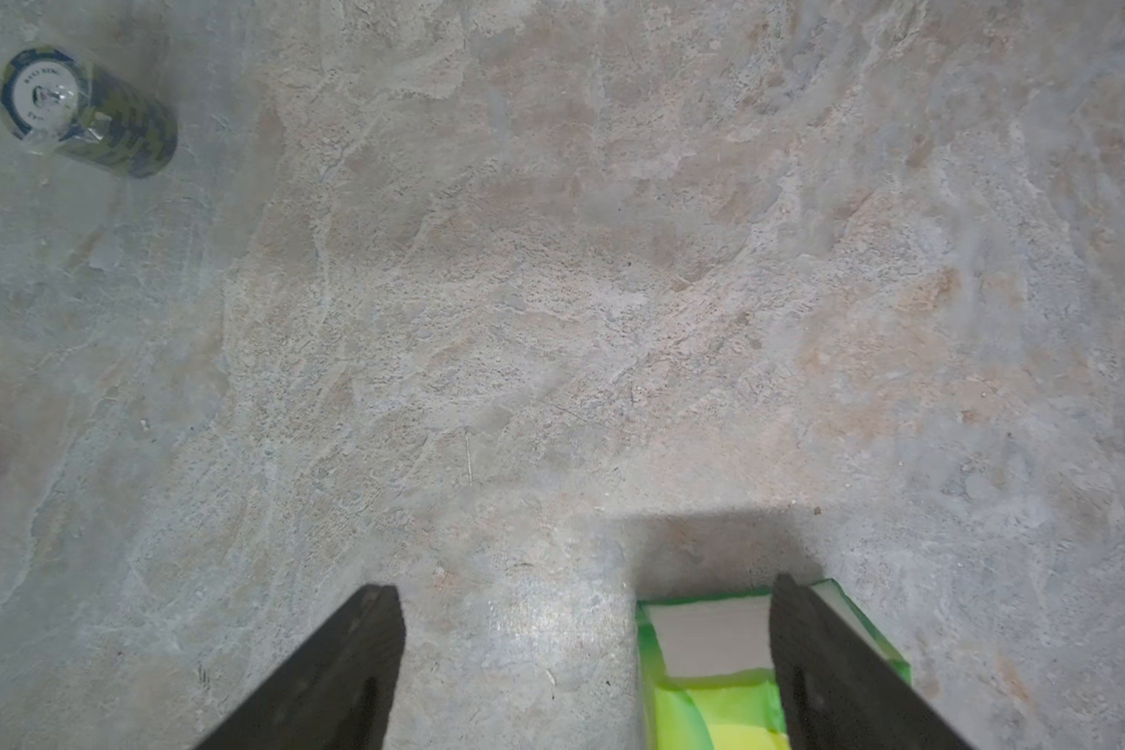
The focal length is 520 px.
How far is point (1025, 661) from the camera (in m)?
0.246
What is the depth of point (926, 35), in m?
0.256
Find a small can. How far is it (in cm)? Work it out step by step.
Location: (85, 112)
Edges: (72, 158), (104, 68)
Size in pixels = sqrt((104 - 72)**2 + (158 - 68)**2) = 96 px
Actual size ~ 3.7 cm
Distance = focal length * actual size / size in pixels = 520 * 3.7 / 96 = 20.0 cm
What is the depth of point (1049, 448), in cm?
25.0
